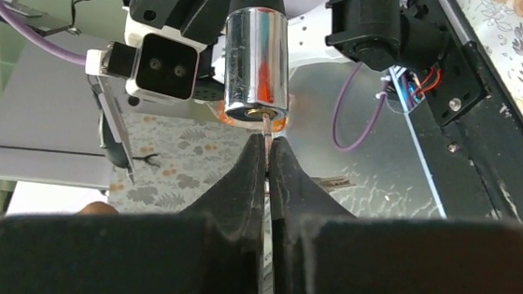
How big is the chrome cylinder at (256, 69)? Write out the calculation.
Physical span ≈ 4.4 cm
Edges: (256, 7), (256, 120)
Span in pixels = 120 - 7 = 113 px
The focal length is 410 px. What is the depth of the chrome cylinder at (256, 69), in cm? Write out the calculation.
Depth = focal length · physical span / span in pixels = 410 · 4.4 / 113 = 16.0 cm
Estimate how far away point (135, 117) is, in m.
2.394
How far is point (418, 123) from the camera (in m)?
0.512
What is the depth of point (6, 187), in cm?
195.7
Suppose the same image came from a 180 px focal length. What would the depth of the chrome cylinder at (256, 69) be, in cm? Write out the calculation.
Depth = focal length · physical span / span in pixels = 180 · 4.4 / 113 = 7.0 cm
